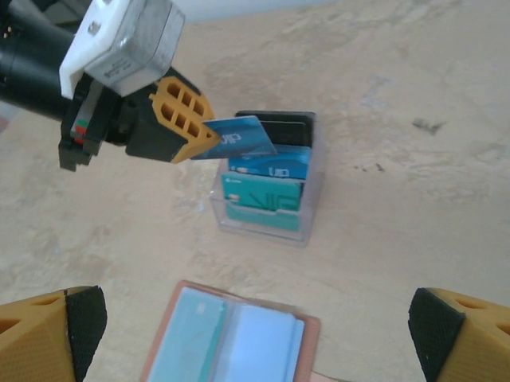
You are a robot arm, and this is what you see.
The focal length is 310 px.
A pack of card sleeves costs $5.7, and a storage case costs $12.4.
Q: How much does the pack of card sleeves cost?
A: $5.7
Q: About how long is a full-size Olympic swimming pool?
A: An Olympic swimming pool is 50 metres long.
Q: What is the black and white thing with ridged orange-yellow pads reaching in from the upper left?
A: It is another robot arm with a gripper.
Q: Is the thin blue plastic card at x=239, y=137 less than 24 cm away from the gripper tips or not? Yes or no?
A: Yes
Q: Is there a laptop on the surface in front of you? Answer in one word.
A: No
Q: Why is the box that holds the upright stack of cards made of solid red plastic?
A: It isn't red; it's clear.
